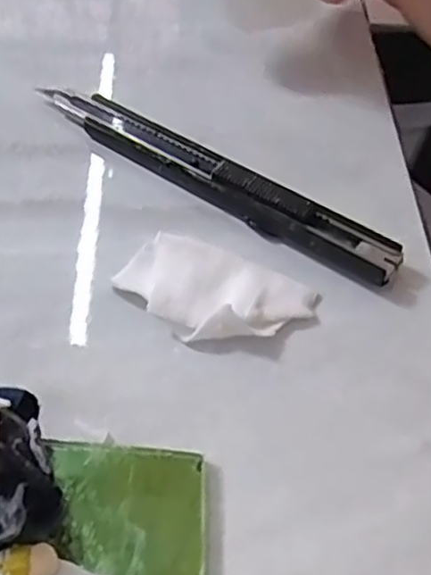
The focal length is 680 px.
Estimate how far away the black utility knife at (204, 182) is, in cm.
22.8
